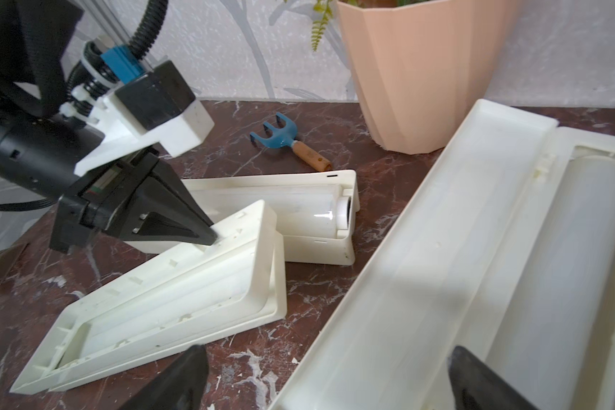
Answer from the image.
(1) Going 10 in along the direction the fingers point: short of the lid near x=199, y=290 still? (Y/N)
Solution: N
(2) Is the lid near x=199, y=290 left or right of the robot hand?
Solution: Left
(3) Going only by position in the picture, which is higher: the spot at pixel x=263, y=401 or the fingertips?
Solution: The fingertips
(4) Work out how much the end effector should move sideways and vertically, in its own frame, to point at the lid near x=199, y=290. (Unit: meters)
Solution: Left: 0.129 m / down: 0.084 m
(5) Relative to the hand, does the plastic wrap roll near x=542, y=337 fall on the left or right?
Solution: Right
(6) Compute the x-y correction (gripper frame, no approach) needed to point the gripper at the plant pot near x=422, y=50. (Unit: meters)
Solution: Right: 0.092 m / up: 0.118 m
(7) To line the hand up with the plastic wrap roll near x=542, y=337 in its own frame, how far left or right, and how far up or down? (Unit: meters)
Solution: Right: 0.148 m / down: 0.055 m
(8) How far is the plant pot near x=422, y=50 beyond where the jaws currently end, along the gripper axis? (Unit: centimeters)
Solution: 21.4 cm
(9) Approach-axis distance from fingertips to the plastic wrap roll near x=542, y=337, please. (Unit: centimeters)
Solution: 5.3 cm
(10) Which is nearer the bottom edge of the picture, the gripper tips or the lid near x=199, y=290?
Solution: The gripper tips
